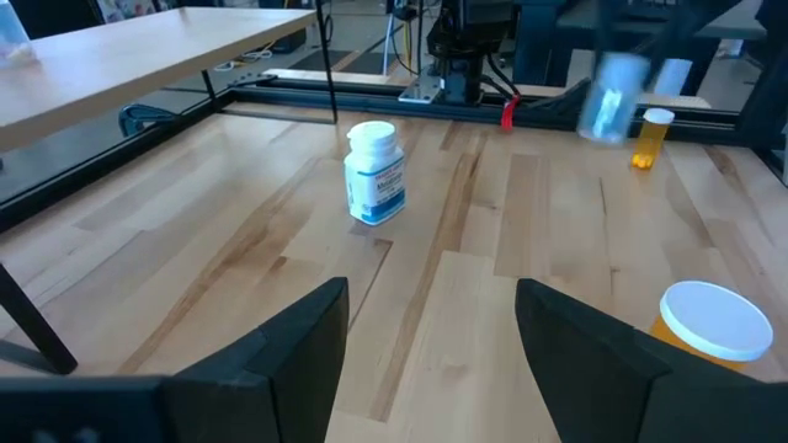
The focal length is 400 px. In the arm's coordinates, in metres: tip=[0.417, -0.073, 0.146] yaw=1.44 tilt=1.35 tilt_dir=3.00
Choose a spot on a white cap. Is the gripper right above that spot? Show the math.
White cap: at (712, 318)
Going straight down, the gripper lands: below the picture
Gap right in the picture ~ 0.146 m
Gap up in the picture ~ 0.057 m
Picture right, in the arm's axes = (cos(yaw), sin(yaw)) = (cos(1.44), sin(1.44)) = (0.130, 0.991)
Picture up, in the arm's axes = (-sin(yaw), cos(yaw)) = (-0.991, 0.130)
Move = gap right * picture right + gap up * picture up = 0.146 * (0.130, 0.991) + 0.057 * (-0.991, 0.130) = (-0.038, 0.152) m
New position = tip + move = (0.417, -0.073) + (-0.038, 0.152) = (0.379, 0.079) m
Distance to move = sqrt((-0.038)**2 + 0.152**2) = 0.157 m
Lined up (within 0.02 m)? 0.157 >= 0.02, so no
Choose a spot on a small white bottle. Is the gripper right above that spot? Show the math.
Small white bottle: at (376, 158)
Going straight down, the gripper lands: below the picture
Gap right in the picture ~ -0.026 m
Gap up in the picture ~ 0.230 m
Picture right, in the arm's axes = (cos(yaw), sin(yaw)) = (cos(1.44), sin(1.44)) = (0.130, 0.991)
Picture up, in the arm's axes = (-sin(yaw), cos(yaw)) = (-0.991, 0.130)
Move = gap right * picture right + gap up * picture up = -0.026 * (0.130, 0.991) + 0.230 * (-0.991, 0.130) = (-0.231, 0.004) m
New position = tip + move = (0.417, -0.073) + (-0.231, 0.004) = (0.186, -0.069) m
Distance to move = sqrt((-0.231)**2 + 0.004**2) = 0.231 m
Lined up (within 0.02 m)? 0.231 >= 0.02, so no
